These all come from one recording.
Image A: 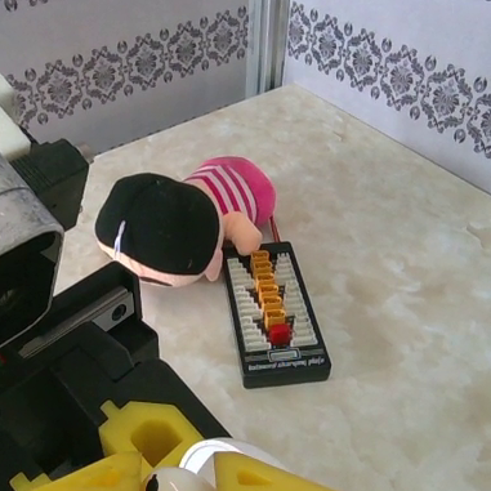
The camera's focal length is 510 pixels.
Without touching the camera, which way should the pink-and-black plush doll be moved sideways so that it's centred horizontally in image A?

right

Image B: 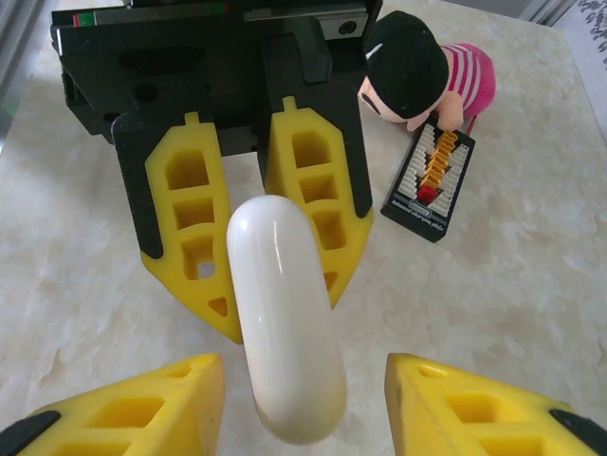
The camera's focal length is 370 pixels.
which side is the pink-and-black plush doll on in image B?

right

